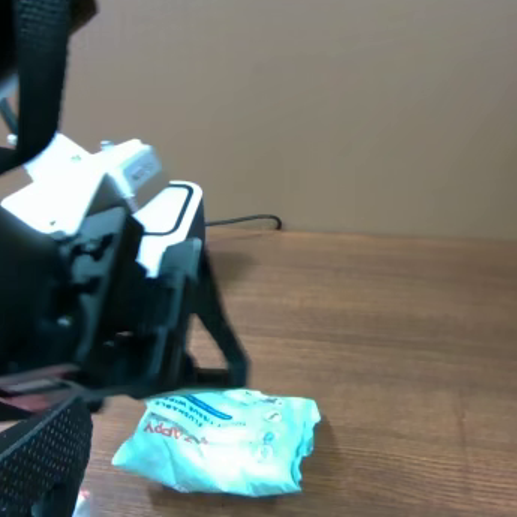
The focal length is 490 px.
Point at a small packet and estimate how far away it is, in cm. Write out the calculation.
Pixel: (218, 441)
Edge pixels: (132, 436), (311, 446)
Apparent size = sqrt((311 - 132)^2 + (446 - 436)^2) = 179 px
Physical size: about 10.5 cm
Distance = focal length * physical size / apparent size = 490 * 10.5 / 179 = 28.7 cm
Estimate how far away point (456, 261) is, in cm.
56.3
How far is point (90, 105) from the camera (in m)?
0.60
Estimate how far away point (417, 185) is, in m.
0.60
